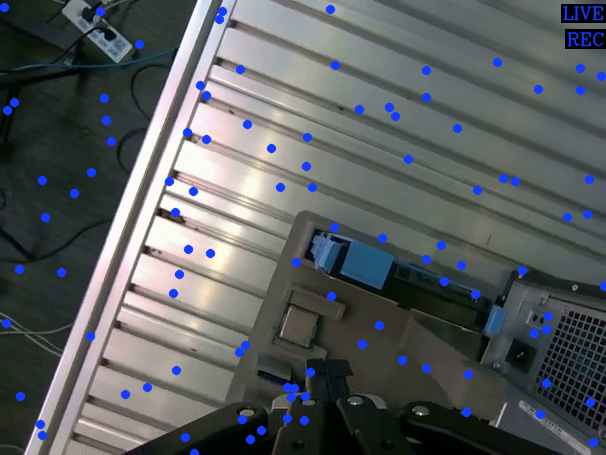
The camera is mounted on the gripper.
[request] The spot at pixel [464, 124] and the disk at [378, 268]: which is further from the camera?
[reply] the spot at pixel [464, 124]
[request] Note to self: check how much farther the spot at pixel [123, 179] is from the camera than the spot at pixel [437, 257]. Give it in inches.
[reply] about 31.6in
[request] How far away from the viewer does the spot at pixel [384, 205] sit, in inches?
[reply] about 14.9in
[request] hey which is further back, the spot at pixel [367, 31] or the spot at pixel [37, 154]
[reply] the spot at pixel [37, 154]
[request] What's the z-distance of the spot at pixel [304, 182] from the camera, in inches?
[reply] about 14.8in
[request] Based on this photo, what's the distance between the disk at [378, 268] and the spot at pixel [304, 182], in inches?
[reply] about 7.1in
